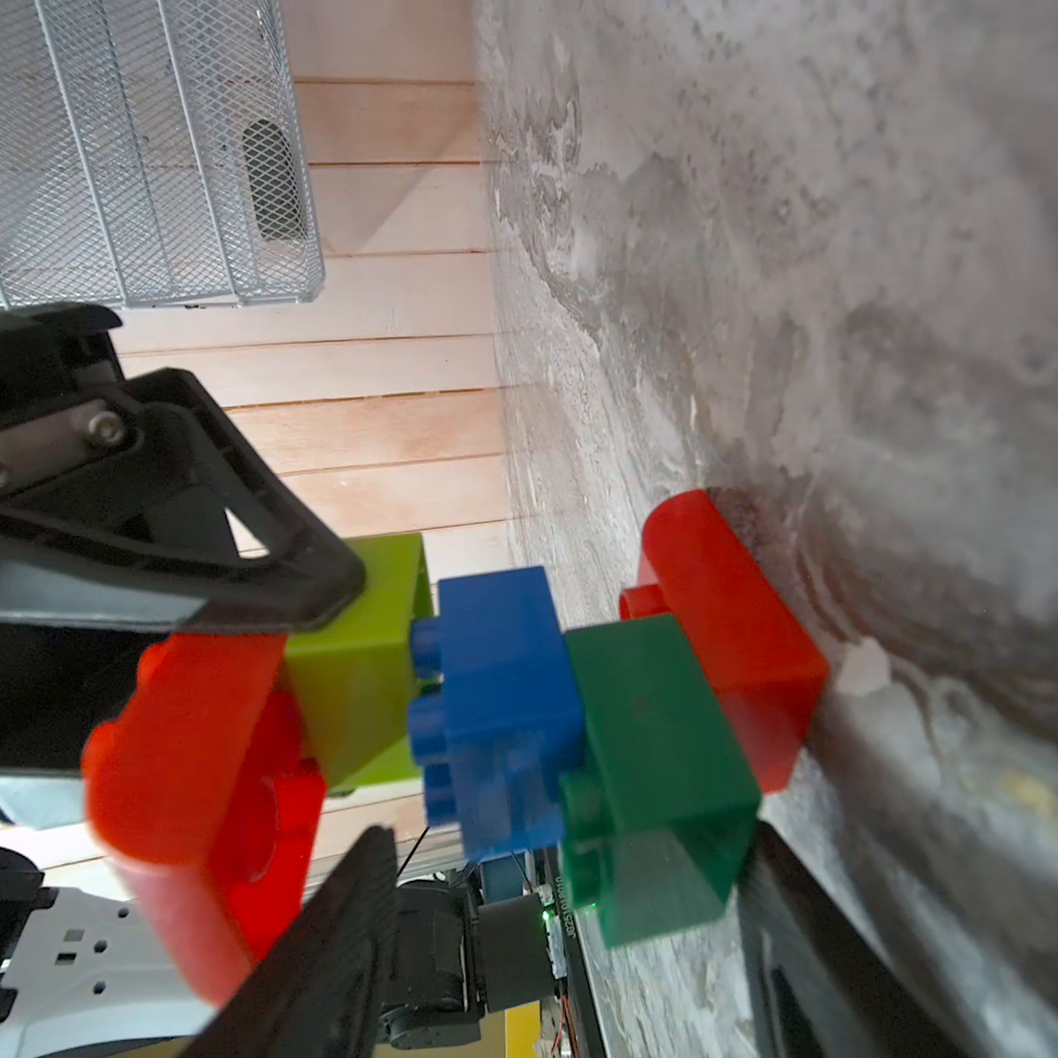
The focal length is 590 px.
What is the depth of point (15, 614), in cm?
9.6
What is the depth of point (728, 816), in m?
0.07
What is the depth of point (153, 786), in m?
0.07
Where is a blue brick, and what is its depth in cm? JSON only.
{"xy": [501, 725], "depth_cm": 7.6}
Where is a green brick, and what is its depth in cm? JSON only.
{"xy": [659, 802], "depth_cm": 7.2}
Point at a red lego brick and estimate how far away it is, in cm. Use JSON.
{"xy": [701, 578], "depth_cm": 10.3}
